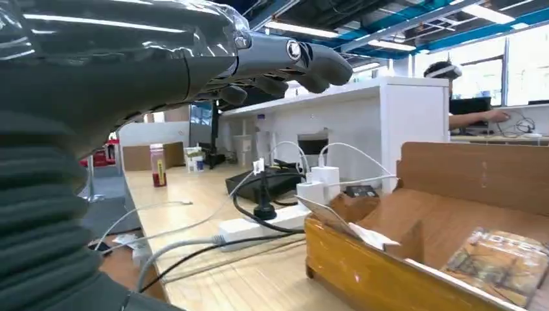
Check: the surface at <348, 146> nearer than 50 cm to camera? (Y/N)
N.
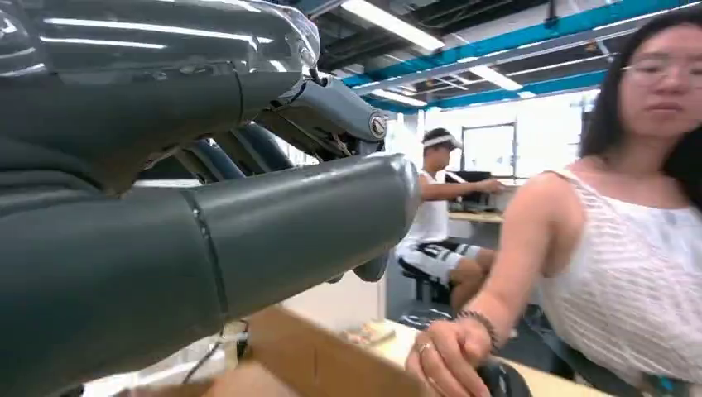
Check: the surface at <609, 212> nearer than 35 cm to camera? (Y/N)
N.
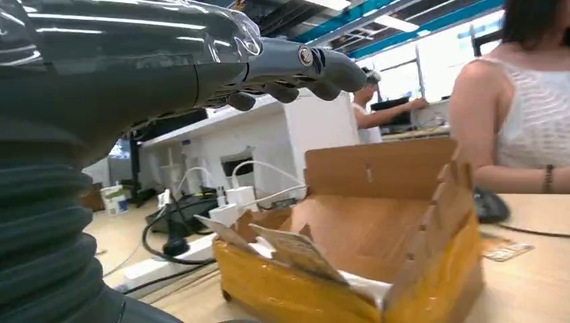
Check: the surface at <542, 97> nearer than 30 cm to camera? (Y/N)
N.
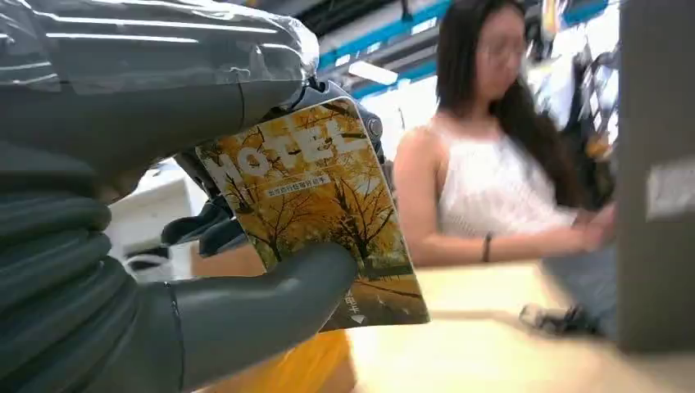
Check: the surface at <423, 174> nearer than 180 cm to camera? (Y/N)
Y.
